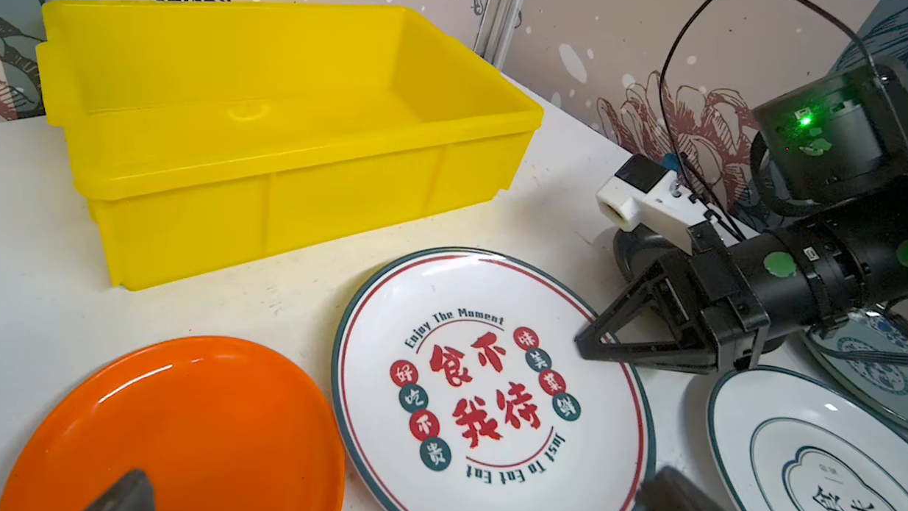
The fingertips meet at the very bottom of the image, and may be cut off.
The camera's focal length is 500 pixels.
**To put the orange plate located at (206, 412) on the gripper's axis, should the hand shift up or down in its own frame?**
Down.

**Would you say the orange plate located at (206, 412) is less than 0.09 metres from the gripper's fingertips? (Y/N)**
N.

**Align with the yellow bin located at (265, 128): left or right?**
Left.

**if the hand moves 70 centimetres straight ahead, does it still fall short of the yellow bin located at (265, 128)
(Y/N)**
N.

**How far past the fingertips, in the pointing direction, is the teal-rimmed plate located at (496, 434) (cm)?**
Roughly 15.2 centimetres.

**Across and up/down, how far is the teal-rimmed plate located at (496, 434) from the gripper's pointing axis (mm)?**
Right by 61 millimetres / down by 166 millimetres.

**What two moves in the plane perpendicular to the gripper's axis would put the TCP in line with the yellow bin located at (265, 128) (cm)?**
Left by 13.2 centimetres / down by 6.9 centimetres.

